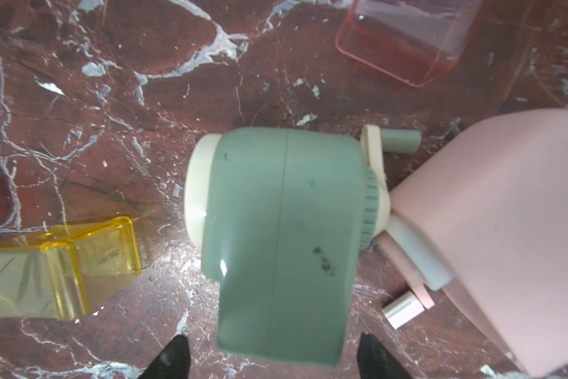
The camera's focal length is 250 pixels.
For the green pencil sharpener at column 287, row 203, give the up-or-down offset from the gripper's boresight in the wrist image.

1.9 inches up

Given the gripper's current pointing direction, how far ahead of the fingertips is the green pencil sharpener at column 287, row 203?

0.6 inches

